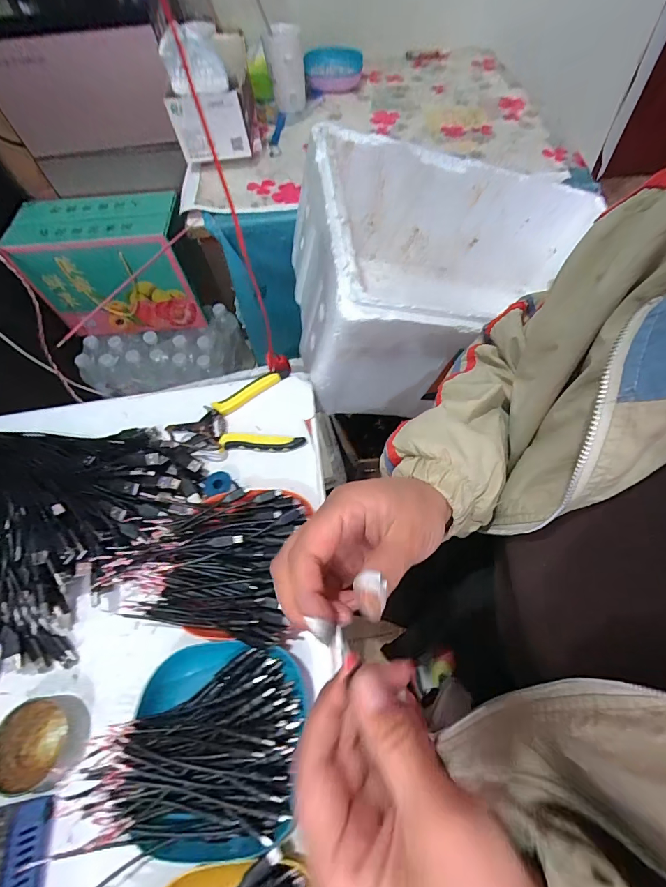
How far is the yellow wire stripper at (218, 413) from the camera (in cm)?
48.2
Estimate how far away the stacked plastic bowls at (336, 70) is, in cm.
87.6
